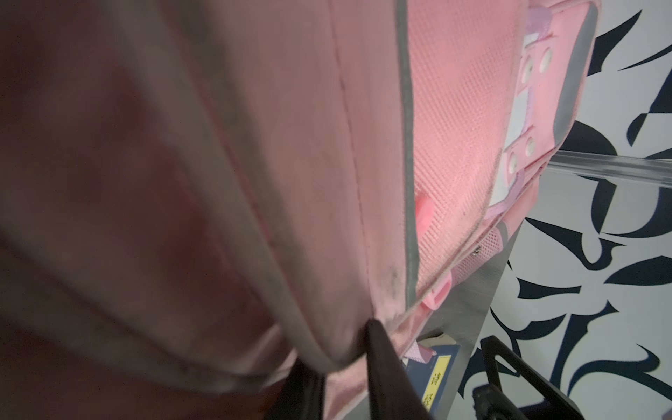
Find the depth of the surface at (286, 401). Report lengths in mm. Roughly 58mm
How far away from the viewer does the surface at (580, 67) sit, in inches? Roughly 7.6in
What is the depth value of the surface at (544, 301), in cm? Roughly 52.5cm
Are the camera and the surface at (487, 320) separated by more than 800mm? No
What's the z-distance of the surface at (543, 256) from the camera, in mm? Roughly 549mm
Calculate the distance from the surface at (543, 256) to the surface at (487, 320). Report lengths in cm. Roughly 19.1cm
